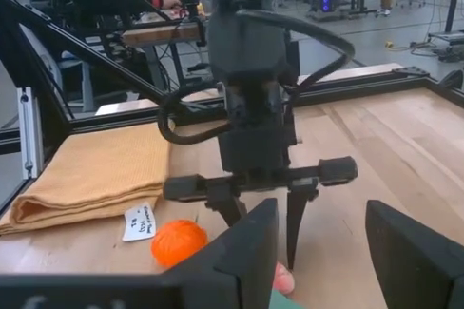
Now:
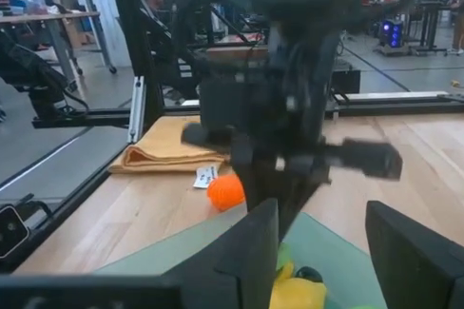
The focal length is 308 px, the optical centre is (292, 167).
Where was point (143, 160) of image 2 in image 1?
[43, 211]
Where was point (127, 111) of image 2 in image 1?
[16, 134]
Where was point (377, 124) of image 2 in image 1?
[334, 112]
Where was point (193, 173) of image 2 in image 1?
[120, 219]
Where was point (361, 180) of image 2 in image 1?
[334, 194]
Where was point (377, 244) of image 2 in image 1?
on the gripper
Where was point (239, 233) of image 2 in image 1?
on the gripper
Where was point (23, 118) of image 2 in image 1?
out of view
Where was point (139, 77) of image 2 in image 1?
[24, 89]
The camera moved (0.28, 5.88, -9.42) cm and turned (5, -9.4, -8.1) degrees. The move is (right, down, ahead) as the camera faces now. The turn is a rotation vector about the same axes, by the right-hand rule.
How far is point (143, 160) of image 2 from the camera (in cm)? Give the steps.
Match in image 1: (43, 211)
Lens distortion: small
With the camera's turn undone = (43, 211) rotated by (-5, 9.4, 8.1) degrees = (110, 204)
Disparity in y = 204 - 160 = 44 px
Pixels from centre = 204 - 167 = 37 px
Depth = (focal length × move down - pixels from centre × move ahead) / disparity = (308 × 5.88 - 37 × (-9.42)) / 44 = (1811.04 - (-348.54)) / 44 = 2159.58 / 44 = 49.1 cm
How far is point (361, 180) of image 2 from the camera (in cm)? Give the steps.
Match in image 1: (334, 194)
Lens distortion: small
With the camera's turn undone = (334, 194) rotated by (-5, 9.4, 8.1) degrees = (381, 232)
Disparity in y = 232 - 180 = 52 px
Pixels from centre = 232 - 167 = 65 px
Depth = (focal length × move down - pixels from centre × move ahead) / disparity = (308 × 5.88 - 65 × (-9.42)) / 52 = (1811.04 - (-612.3)) / 52 = 2423.34 / 52 = 46.6 cm
